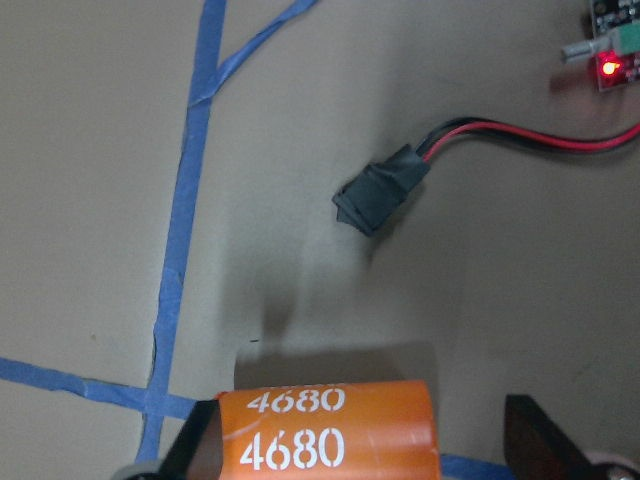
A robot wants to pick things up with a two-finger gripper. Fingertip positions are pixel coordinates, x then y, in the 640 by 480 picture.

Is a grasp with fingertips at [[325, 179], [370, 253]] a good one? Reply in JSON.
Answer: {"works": true}

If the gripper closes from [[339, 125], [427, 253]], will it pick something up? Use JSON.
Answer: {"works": true}

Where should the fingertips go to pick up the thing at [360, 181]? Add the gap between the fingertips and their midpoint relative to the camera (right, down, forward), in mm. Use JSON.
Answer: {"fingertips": [[384, 126], [443, 202]], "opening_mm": 38, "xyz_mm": [36, -31, 182]}

